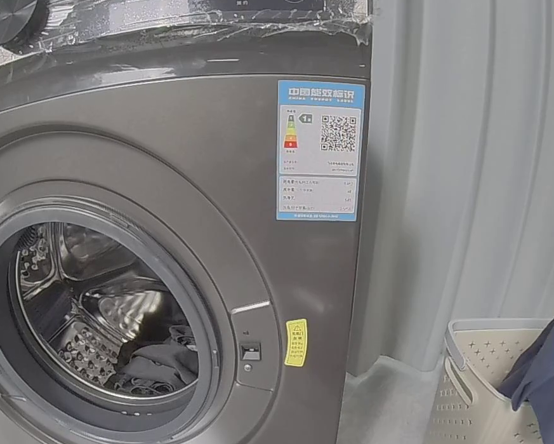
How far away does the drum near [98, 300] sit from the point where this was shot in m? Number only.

0.663

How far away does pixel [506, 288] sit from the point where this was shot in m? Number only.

0.827

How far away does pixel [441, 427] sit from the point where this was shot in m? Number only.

0.524

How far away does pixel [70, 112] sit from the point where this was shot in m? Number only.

0.263

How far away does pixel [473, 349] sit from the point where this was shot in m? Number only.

0.593

